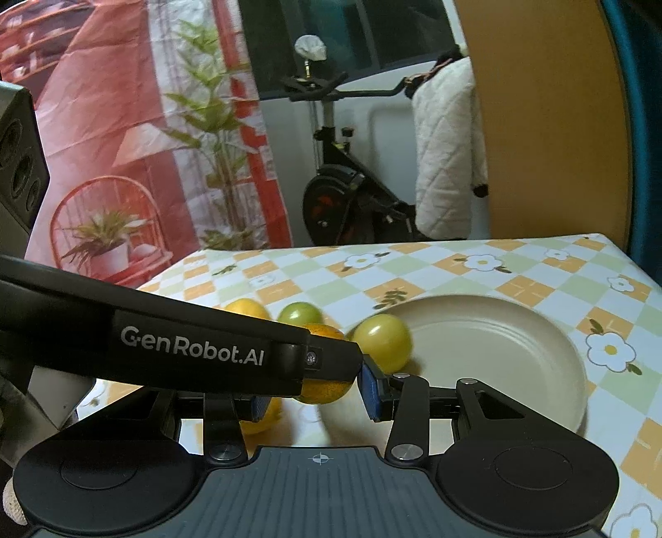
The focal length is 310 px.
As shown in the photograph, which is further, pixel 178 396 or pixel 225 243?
pixel 225 243

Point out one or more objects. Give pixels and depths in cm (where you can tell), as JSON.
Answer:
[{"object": "grey speaker", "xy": [17, 166]}, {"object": "held orange", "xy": [325, 391], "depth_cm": 12.4}, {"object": "plate", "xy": [517, 352], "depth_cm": 20.8}]

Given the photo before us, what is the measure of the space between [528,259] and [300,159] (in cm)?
146.6

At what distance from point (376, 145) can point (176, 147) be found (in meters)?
0.931

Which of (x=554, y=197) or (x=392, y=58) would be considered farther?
(x=392, y=58)

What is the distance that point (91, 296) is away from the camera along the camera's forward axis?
4.5cm

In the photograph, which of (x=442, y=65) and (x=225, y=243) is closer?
(x=442, y=65)

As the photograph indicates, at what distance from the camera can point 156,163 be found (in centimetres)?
89.0

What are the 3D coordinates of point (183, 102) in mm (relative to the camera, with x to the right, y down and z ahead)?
(-479, -666, 878)

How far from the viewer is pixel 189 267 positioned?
62.8 cm

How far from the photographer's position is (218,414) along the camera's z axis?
0.073 m

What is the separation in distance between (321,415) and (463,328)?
152 millimetres

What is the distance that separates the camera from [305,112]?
4.999 feet

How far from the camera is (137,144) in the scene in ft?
2.715

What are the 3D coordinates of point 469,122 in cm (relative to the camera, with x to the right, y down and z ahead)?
(37.6, -41.7, 62.1)

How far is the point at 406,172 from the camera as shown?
4.356 feet

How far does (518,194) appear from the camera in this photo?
497 mm

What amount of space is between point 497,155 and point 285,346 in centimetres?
61.7
